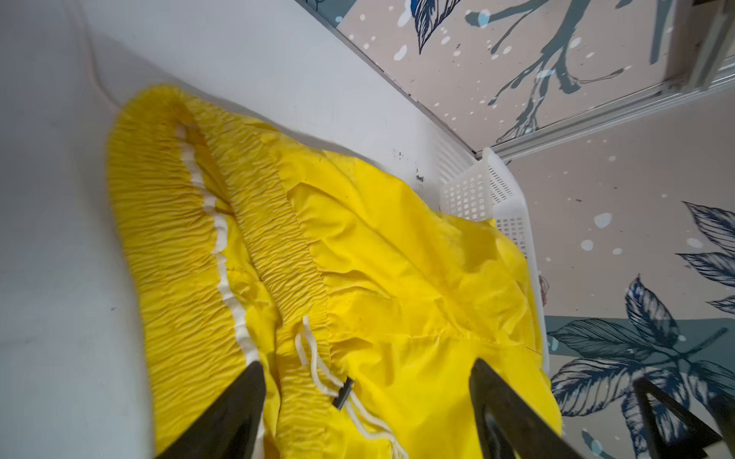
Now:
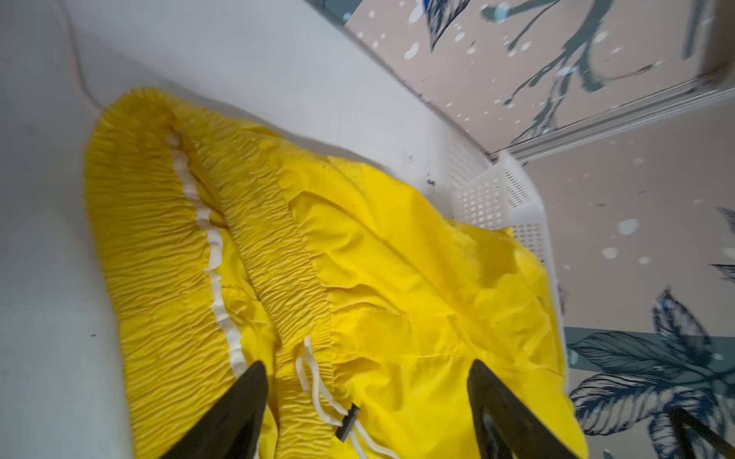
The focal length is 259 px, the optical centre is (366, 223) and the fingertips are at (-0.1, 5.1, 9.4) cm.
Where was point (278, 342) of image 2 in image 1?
[279, 320]
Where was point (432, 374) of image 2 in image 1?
[420, 353]
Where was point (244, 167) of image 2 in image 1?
[248, 158]
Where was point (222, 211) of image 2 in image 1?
[227, 198]
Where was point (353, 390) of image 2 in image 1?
[348, 366]
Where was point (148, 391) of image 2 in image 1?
[165, 357]
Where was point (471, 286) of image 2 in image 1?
[456, 271]
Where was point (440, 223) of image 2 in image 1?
[427, 214]
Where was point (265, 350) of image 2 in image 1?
[266, 328]
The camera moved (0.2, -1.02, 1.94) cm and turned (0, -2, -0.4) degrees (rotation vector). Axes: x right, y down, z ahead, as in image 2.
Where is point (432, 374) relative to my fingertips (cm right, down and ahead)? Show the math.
Match in image 1: (420, 353)
Lens distortion: small
With the camera's turn undone = (420, 353) rotated by (0, 2, 0.4) degrees = (429, 354)
Parallax in y = 354 - 374 = -20 px
Pixels from centre = 354 - 223 = 131 px
Depth = (focal length · move down - pixels from centre · move ahead) / parallax = (259 · (-1.02) - 131 · 1.94) / (-20) = (-264.18 - 254.14) / (-20) = -518.32 / (-20) = 25.9 cm
Right of the camera ≈ 6.6 cm
Down from the camera ≈ 14.2 cm
From the fingertips = (right, down, depth) - fingertips = (6.6, 14.2, 25.9) - (-0.1, 5.1, 9.4) = (6.7, 9.1, 16.5) cm
If I closed now, would that point be between the fingertips? no
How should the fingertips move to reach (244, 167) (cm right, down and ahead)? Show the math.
Match in image 1: (248, 158)
Lens distortion: small
With the camera's turn undone = (248, 158) rotated by (0, 2, 0.4) degrees = (259, 158)
Parallax in x = 259 - 244 = 15 px
Pixels from centre = 259 - 366 = -107 px
Depth = (focal length · move right - pixels from centre · move ahead) / parallax = (259 · 0.2 - (-107) · 1.94) / 15 = (51.8 - (-207.58)) / 15 = 259.38 / 15 = 17.3 cm
Right of the camera ≈ -8.1 cm
Down from the camera ≈ -3.5 cm
From the fingertips = (right, down, depth) - fingertips = (-8.1, -3.5, 17.3) - (-0.1, 5.1, 9.4) = (-8.0, -8.6, 7.9) cm
If I closed now, would that point be between the fingertips? no
